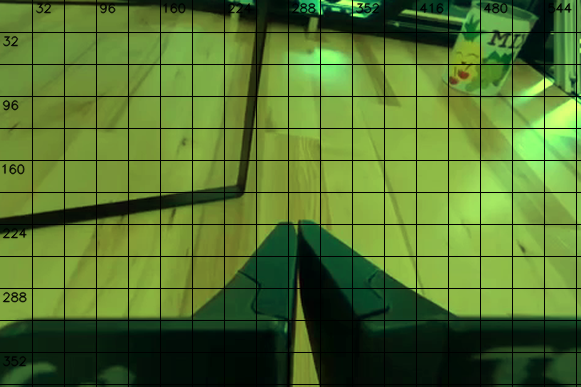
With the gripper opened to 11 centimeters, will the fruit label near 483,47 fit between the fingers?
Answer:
yes
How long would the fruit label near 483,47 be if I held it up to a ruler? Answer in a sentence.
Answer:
The real-world length of the fruit label near 483,47 comes to approximately 9.4 centimeters.
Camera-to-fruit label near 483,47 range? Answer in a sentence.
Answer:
From where the picture was taken, the fruit label near 483,47 is about 40.2 centimeters away.
